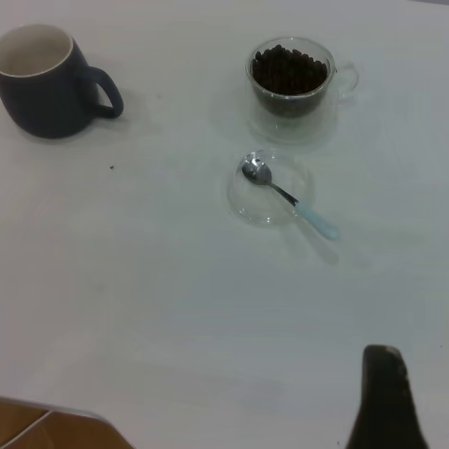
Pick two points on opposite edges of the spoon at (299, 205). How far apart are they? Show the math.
Actual size ≈ 12.5 cm
Opposite edges: (244, 161), (339, 237)
Size in the image = √((339 - 244)² + (237 - 161)²) = 122 px
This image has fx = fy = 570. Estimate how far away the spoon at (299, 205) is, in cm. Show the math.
Distance from the camera = focal length × actual size / size in the image = 570 × 12.5 / 122 = 58.4 cm
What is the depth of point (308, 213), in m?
0.547
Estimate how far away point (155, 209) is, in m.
0.546
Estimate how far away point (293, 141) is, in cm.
59.4
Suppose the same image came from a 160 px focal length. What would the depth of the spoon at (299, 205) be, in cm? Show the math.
Distance from the camera = focal length × actual size / size in the image = 160 × 12.5 / 122 = 16.4 cm
